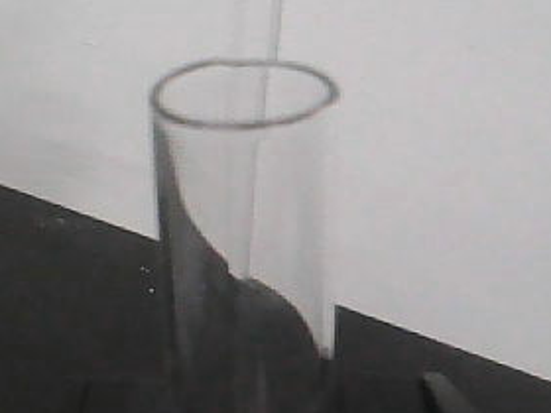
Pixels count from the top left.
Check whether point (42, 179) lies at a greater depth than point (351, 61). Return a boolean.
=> True
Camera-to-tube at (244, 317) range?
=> 0.099 m
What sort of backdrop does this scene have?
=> It is plain, with a white area above and a black area below, meeting along a slanted edge.
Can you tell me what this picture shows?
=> A clear, open-topped cylinder with a thin transparent rod or tube standing in it, in front of a plain black and white background.
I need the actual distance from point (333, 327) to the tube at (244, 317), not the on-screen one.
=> 0.713 m
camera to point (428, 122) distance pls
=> 0.750 m
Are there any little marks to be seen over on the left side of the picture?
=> Yes, there are a few tiny pale specks there.
